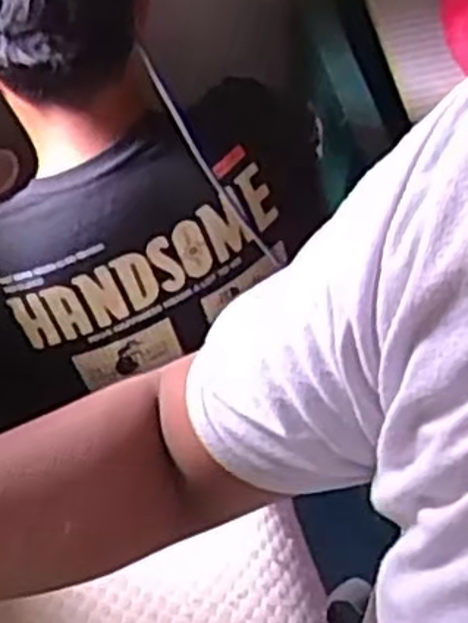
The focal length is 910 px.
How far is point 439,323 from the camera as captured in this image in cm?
28.5

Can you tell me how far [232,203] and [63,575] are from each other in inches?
23.29

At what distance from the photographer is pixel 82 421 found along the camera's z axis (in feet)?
1.457

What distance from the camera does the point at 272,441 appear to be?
0.390 metres

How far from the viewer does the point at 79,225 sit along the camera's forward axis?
93.7 centimetres

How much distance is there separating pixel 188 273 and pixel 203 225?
55 millimetres

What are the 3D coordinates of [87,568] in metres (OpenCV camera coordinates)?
(-0.073, 0.127, 0.440)

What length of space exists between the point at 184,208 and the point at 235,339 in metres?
0.565

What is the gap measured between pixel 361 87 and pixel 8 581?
100.1cm

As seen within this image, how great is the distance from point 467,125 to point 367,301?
64 millimetres

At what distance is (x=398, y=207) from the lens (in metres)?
0.298

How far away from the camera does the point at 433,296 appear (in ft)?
0.921

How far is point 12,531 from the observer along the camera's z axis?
39.9 cm

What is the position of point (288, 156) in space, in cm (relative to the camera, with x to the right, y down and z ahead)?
(7.2, -20.4, 122.3)

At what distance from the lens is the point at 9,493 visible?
40.1 cm

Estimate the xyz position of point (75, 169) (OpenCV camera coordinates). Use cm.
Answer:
(-16.2, -14.4, 93.7)

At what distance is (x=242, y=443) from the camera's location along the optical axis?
15.83 inches
